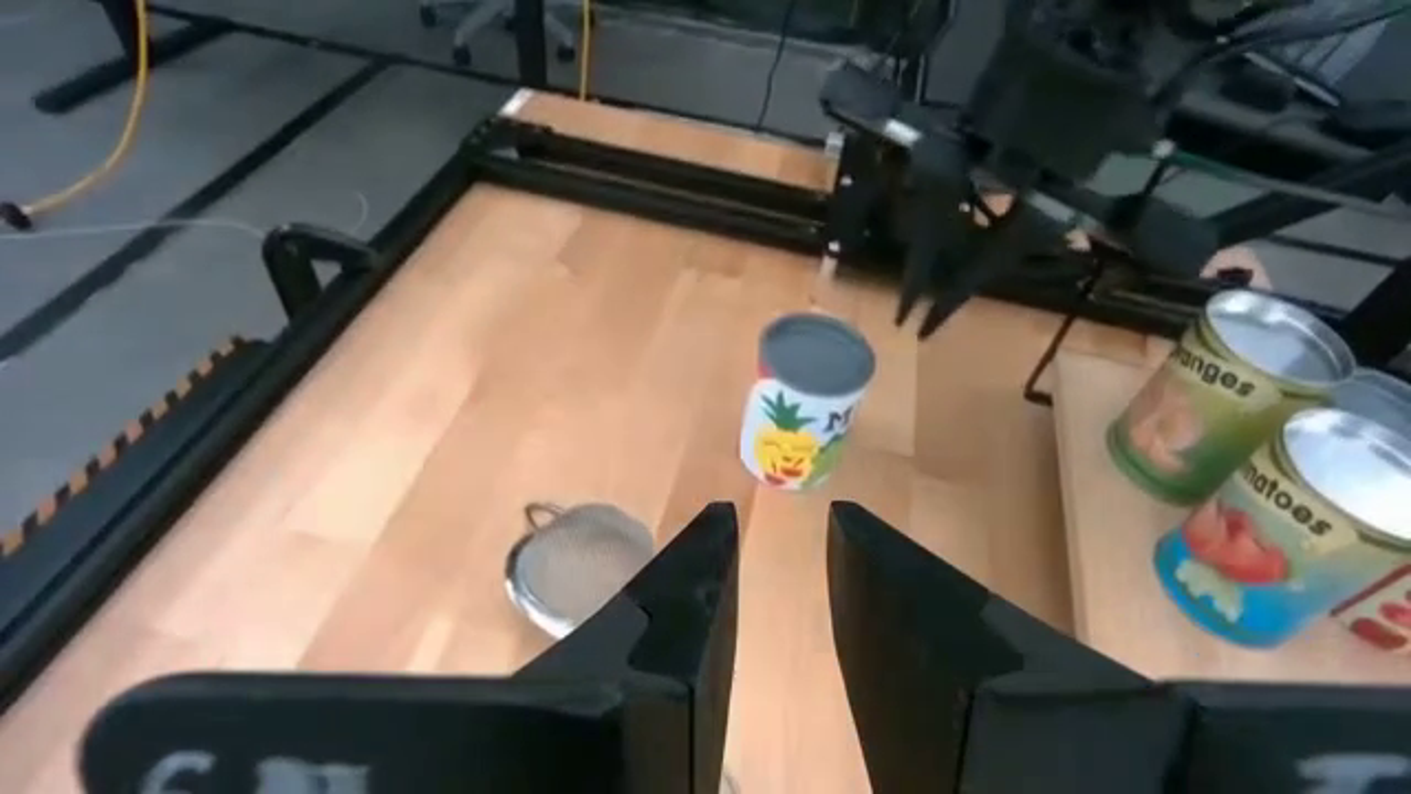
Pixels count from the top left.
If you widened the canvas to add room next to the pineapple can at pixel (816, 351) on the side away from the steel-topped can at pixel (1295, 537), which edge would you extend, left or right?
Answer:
left
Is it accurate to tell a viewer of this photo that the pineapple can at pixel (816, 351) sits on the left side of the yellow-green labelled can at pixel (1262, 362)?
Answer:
yes
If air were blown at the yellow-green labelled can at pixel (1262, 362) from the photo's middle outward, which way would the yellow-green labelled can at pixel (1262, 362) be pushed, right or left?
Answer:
right
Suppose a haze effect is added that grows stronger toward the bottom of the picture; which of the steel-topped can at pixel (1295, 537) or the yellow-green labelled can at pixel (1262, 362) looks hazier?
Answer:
the steel-topped can
